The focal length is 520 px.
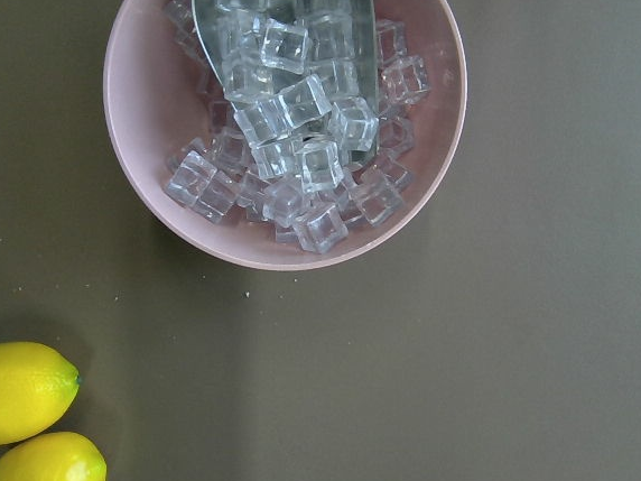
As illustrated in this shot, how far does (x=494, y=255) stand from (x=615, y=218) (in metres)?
0.09

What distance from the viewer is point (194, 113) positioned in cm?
35.7

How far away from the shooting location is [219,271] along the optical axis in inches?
15.18

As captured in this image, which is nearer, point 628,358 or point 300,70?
point 300,70

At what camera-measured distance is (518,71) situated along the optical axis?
37.3 centimetres

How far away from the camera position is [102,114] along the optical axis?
379mm

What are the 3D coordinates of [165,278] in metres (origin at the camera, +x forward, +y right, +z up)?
(0.386, -0.116, -0.028)

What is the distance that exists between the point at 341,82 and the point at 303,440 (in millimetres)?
261

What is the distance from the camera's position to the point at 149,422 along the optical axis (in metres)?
0.39

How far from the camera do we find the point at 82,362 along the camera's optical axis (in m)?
0.39

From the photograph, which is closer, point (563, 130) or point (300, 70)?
point (300, 70)

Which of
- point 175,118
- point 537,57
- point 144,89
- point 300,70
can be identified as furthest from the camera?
point 537,57

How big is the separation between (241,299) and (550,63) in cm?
28.3

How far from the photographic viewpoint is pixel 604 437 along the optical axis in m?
0.39

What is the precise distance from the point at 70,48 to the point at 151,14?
11.7 cm

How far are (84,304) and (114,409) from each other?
0.273ft

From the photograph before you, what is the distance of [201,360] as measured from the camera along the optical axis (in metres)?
0.39

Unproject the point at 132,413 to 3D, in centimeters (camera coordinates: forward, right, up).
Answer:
(39.2, -14.2, -13.1)

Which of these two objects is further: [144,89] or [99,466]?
[99,466]

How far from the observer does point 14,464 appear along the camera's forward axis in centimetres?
34.1

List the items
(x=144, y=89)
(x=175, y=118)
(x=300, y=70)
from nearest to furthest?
(x=300, y=70) → (x=144, y=89) → (x=175, y=118)

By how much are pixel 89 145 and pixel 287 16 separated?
7.31 inches

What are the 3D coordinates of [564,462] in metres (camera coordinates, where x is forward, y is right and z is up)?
(0.391, 0.182, -0.166)
